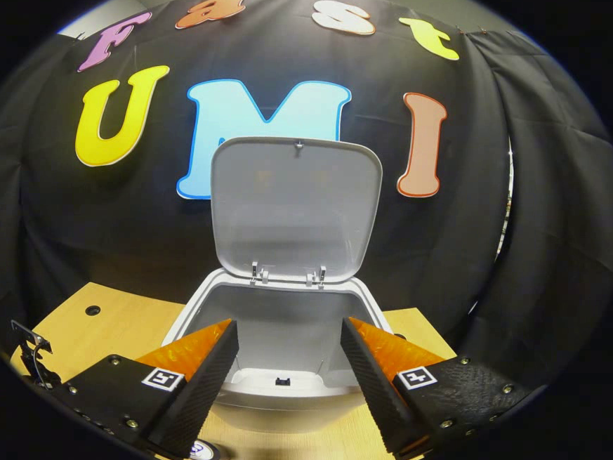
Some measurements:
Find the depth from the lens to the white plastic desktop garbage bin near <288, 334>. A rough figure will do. Looks like 12 inches.
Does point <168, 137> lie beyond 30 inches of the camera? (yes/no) no
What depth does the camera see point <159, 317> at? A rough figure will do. Its depth is about 17 inches.
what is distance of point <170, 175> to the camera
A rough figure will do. It's 15 inches away.
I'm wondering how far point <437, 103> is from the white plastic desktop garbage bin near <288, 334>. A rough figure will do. roughly 25 inches
